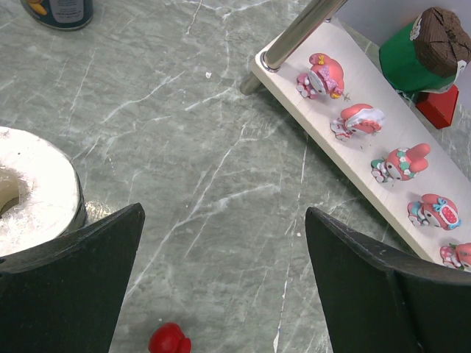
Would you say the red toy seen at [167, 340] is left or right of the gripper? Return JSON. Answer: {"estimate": "left"}
